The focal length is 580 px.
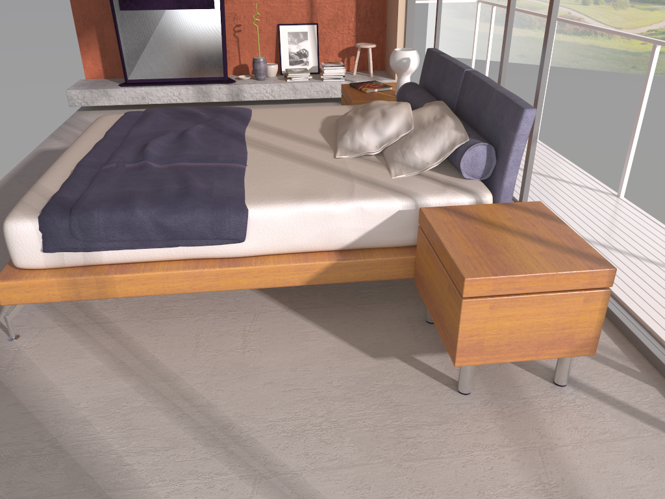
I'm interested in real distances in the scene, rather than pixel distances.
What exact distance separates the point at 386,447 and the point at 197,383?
827 mm

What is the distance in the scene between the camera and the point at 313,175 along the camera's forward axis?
9.53 ft

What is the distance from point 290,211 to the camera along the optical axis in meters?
2.59

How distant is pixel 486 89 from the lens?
3.00 meters

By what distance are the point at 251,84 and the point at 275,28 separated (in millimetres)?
825

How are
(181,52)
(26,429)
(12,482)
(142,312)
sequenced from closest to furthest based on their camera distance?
1. (12,482)
2. (26,429)
3. (142,312)
4. (181,52)

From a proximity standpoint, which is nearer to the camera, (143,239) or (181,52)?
(143,239)

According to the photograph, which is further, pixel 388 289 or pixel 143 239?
pixel 388 289

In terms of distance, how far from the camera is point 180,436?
2109mm

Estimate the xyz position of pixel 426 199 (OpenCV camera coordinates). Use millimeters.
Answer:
(435, -232, 2650)

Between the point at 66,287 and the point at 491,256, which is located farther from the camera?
the point at 66,287

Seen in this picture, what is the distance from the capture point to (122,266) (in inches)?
103

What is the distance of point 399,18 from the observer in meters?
6.15

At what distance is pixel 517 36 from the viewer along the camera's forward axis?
21516mm

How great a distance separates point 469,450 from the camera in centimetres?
204

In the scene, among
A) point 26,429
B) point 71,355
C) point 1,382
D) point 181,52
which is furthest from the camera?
point 181,52

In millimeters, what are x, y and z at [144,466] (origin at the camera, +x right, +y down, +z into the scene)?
(-650, 749, 1992)

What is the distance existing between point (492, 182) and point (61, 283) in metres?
2.07

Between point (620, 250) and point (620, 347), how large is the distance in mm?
854

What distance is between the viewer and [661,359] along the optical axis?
2.39m

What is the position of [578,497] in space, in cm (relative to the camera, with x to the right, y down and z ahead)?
(80, 80, 187)

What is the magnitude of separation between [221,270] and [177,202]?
36cm

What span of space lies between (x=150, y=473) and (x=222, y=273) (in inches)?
36.8
